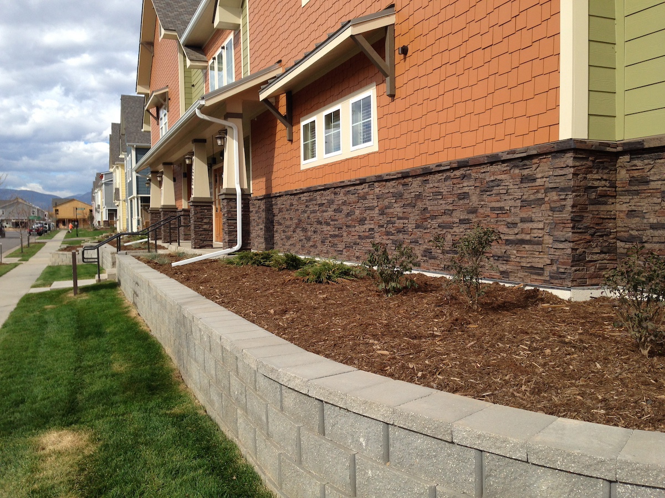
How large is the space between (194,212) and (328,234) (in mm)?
6699

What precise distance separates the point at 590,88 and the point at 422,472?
406 centimetres

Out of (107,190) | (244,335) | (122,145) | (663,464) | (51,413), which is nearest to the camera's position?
(663,464)

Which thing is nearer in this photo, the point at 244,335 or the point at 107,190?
the point at 244,335

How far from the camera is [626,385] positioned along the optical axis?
2.66 metres

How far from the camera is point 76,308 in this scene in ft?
31.8

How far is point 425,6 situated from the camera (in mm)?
6605

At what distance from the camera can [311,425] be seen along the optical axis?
9.02 feet

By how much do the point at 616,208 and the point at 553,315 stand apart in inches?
57.8

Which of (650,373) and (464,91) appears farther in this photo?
(464,91)

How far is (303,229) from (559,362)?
24.1 feet

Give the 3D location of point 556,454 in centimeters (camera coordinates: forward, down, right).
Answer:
(182, 75, 82)

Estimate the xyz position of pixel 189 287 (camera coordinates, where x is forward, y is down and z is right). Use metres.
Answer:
(7.04, 0.54, -2.02)

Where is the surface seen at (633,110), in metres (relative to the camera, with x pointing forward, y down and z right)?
(4.66, -1.30, 2.82)

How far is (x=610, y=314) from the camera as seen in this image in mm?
3912

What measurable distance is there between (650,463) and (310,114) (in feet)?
29.9

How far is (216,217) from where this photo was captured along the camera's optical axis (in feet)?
54.5

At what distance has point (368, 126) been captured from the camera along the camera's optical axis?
26.5ft

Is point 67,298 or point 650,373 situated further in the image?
point 67,298

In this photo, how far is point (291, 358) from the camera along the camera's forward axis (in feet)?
10.6

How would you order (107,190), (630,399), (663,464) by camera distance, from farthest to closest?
(107,190) → (630,399) → (663,464)

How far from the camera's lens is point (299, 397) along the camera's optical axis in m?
2.83

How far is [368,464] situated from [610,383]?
1.41 metres
